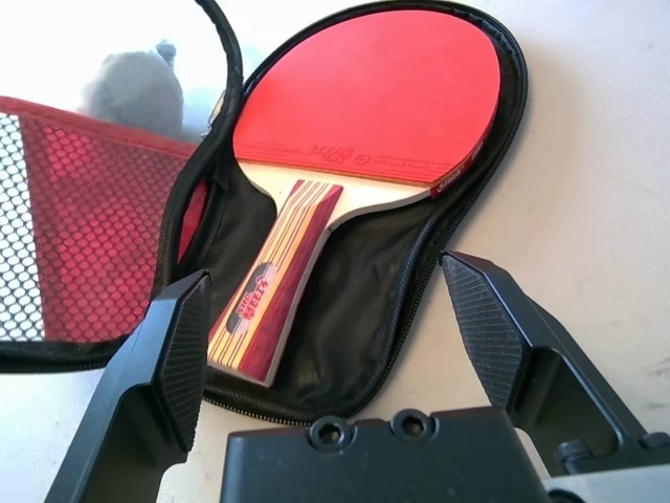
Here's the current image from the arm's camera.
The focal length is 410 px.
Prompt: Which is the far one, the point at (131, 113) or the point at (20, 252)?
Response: point at (131, 113)

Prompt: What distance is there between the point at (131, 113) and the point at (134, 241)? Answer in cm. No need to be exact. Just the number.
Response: 8

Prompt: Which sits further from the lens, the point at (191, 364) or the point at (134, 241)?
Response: point at (134, 241)

